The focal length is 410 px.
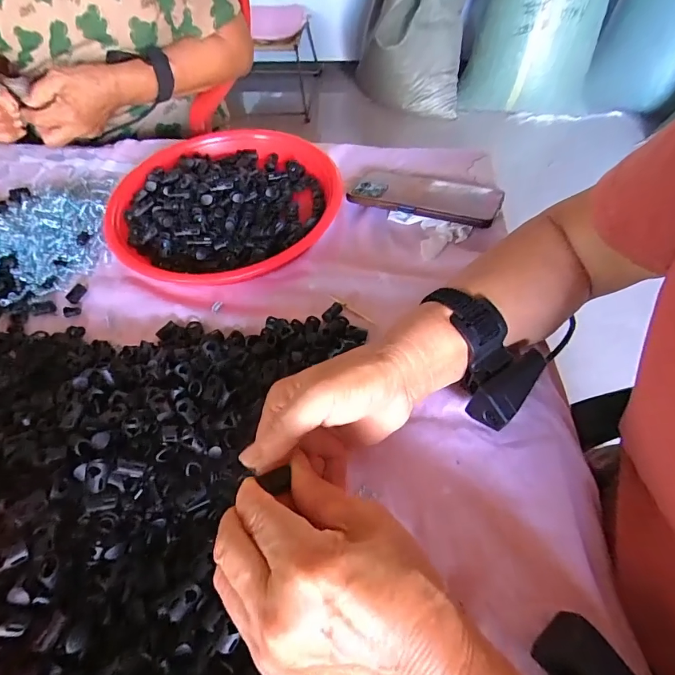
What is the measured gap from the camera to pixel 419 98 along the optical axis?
146.9cm

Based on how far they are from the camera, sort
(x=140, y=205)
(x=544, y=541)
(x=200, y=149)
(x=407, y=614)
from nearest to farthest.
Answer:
(x=407, y=614) < (x=544, y=541) < (x=140, y=205) < (x=200, y=149)

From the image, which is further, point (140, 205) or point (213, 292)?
point (140, 205)

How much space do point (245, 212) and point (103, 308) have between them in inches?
6.78

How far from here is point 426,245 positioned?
42.0 centimetres

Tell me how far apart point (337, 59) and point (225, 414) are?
6.248ft

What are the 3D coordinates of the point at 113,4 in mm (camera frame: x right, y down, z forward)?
(-306, -456, 562)

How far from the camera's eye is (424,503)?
28.9 centimetres

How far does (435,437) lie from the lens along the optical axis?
0.32 meters

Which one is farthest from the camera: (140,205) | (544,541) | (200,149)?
(200,149)

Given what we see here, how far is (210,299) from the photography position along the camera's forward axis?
40.2cm

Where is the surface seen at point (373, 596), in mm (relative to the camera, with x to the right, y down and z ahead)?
(15, 110, 174)

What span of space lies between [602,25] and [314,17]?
100.6 centimetres

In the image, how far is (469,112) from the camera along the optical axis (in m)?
1.48

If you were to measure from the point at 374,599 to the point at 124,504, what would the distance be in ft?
0.60

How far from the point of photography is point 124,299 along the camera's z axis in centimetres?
40.8

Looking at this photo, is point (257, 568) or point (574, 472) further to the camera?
point (574, 472)

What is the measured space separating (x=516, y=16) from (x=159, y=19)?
1.14 metres

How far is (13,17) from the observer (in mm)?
578

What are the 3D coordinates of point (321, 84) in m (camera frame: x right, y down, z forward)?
(-0.072, -1.125, 1.825)

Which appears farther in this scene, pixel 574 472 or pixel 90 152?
pixel 90 152

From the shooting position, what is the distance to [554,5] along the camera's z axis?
3.909 ft

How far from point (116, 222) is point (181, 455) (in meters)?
0.28
